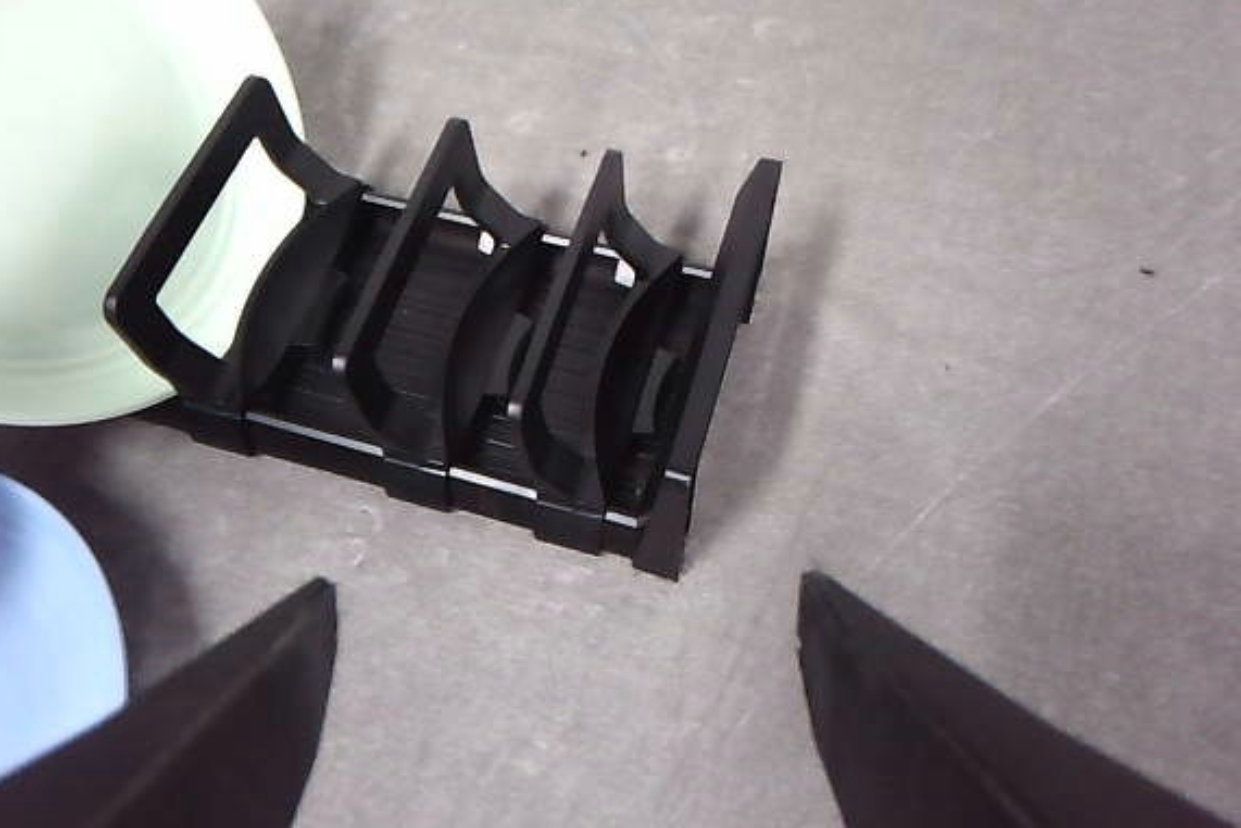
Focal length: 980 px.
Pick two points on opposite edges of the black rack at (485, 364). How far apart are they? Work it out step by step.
True size: about 18.7 cm
Edges: (158, 215), (722, 369)
Size in pixels = sqrt((722 - 158)^2 + (369 - 215)^2) = 585 px
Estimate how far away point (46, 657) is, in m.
0.320
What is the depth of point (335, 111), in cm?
43.9
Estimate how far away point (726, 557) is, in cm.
32.8
